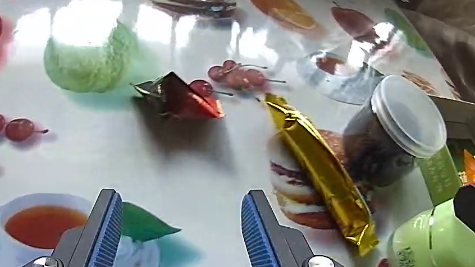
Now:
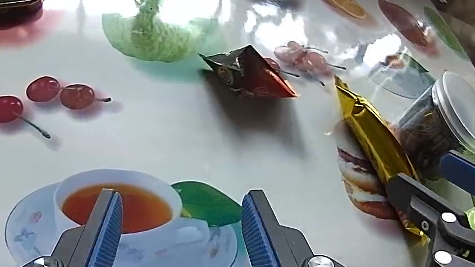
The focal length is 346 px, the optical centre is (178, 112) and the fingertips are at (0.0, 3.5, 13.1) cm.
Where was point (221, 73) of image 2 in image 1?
[149, 99]
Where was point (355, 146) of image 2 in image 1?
[289, 159]
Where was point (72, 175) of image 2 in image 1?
[14, 199]
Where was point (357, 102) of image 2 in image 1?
[288, 116]
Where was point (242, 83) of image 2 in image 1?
[167, 107]
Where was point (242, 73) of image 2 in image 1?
[164, 99]
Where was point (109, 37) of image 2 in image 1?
[49, 73]
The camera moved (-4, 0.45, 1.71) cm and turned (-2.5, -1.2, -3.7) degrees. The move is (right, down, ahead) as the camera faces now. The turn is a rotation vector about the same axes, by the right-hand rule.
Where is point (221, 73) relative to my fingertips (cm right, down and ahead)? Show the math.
Match in image 1: (149, 99)
Lens distortion: small
With the camera's turn undone = (149, 99) rotated by (2.5, 1.2, 3.7) degrees = (158, 82)
Parallax in x = 158 - 221 = -63 px
Pixels from centre = 158 - 178 = -20 px
Depth = (focal length × move right - pixels from centre × move ahead) / parallax = (346 × (-4) - (-20) × 1.71) / (-63) = (-1384 - (-34.2)) / (-63) = -1349.8 / (-63) = 21.4 cm
Right of the camera = (x - centre x) × depth / focal length = (221 - 178) × 21.4 / 346 = 2.7 cm
Down from the camera = (y - centre y) × depth / focal length = (73 - 112) × 21.4 / 346 = -2.4 cm
Offset = (right, down, depth) - fingertips = (2.7, -2.4, 21.4) - (0.0, 3.5, 13.1) = (2.7, -5.9, 8.3) cm
Between the fingers? no
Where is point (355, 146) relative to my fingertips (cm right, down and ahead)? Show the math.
Match in image 1: (289, 159)
Lens distortion: too large to triangulate
Depth ≈ 21.6 cm
Right of the camera ≈ 12.2 cm
Down from the camera ≈ 2.4 cm
Offset = (right, down, depth) - fingertips = (12.2, 2.4, 21.6) - (0.0, 3.5, 13.1) = (12.2, -1.1, 8.5) cm
Between the fingers? no
